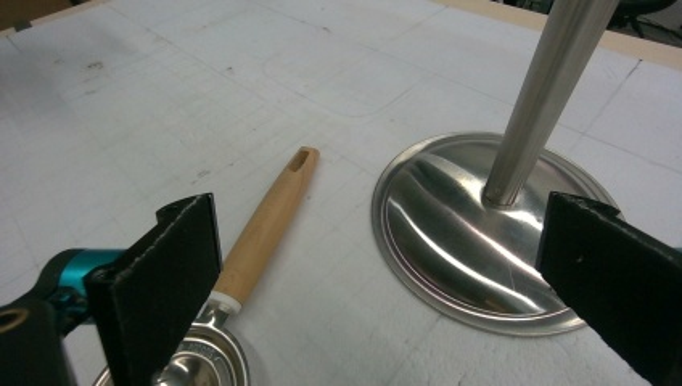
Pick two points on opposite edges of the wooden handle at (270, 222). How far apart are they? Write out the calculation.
Physical size ~ 2.0 cm
Endpoints: (254, 213), (283, 230)
Size in pixels = sqrt((283 - 254)**2 + (230 - 213)**2) = 34 px
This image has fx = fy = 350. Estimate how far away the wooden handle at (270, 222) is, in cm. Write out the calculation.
Depth = focal length * physical size / size in pixels = 350 * 2.0 / 34 = 20.6 cm
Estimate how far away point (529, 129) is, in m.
0.160
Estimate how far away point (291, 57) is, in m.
0.355
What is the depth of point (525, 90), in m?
0.152
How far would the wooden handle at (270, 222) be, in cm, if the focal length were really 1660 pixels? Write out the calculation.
Depth = focal length * physical size / size in pixels = 1660 * 2.0 / 34 = 97.6 cm
